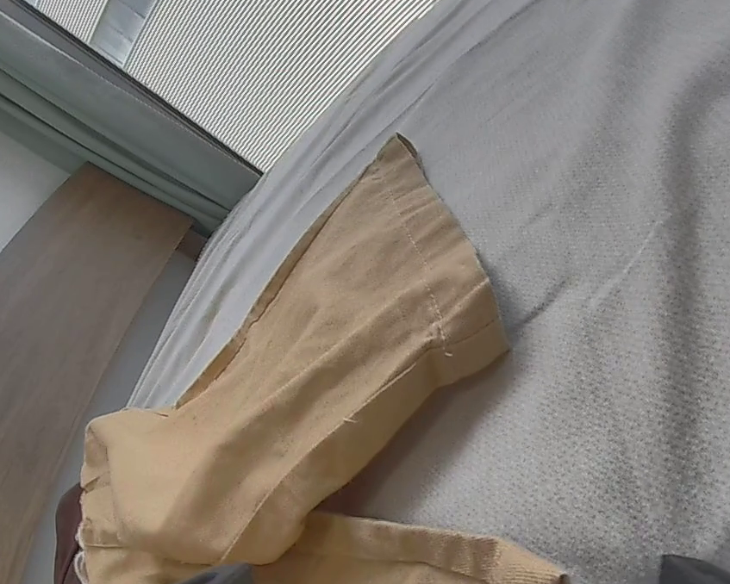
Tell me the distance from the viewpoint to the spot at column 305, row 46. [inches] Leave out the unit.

43.3

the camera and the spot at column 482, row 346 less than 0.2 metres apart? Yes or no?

yes

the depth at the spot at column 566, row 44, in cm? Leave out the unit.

22.2

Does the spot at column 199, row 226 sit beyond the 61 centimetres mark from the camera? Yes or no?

yes

